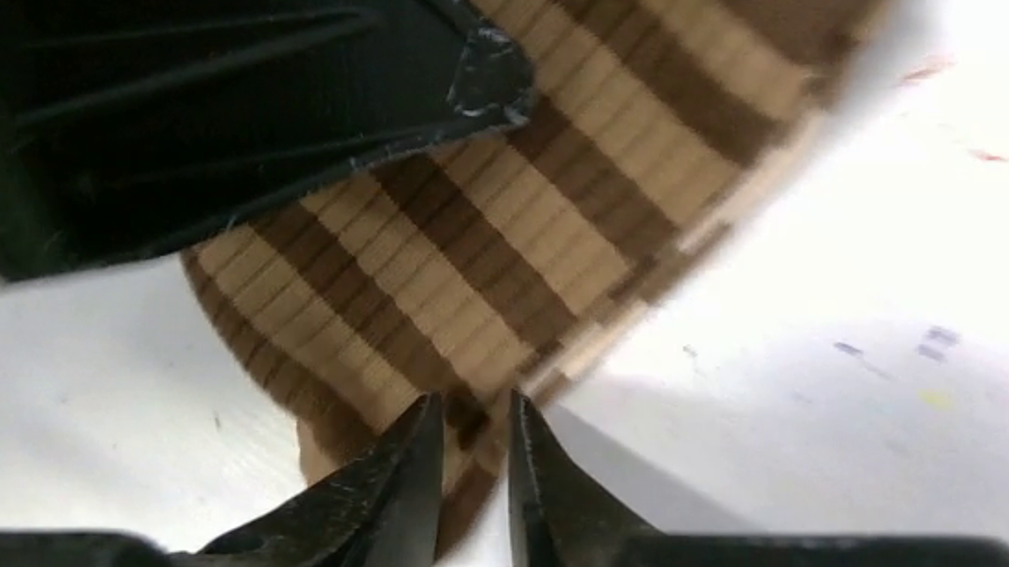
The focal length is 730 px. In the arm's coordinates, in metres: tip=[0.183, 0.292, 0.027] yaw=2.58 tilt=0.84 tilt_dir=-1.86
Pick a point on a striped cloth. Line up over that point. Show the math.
Striped cloth: pixel (691, 21)
Spot straight below the gripper: (484, 409)
Gap right in the image ≈ 0.042 m
Gap up in the image ≈ 0.074 m
Image right, in the arm's axes = (cos(yaw), sin(yaw)) = (cos(2.58), sin(2.58)) = (-0.846, 0.533)
Image up, in the arm's axes = (-sin(yaw), cos(yaw)) = (-0.533, -0.846)
Move = gap right × image right + gap up × image up = 0.042 × (-0.846, 0.533) + 0.074 × (-0.533, -0.846) = (-0.075, -0.040) m
New position = tip + move = (0.183, 0.292) + (-0.075, -0.040) = (0.108, 0.252) m
Distance to move = √((-0.075)² + (-0.040)²) = 0.085 m
Lined up before the move (within 0.02 m)? 0.085 ≥ 0.02, so no
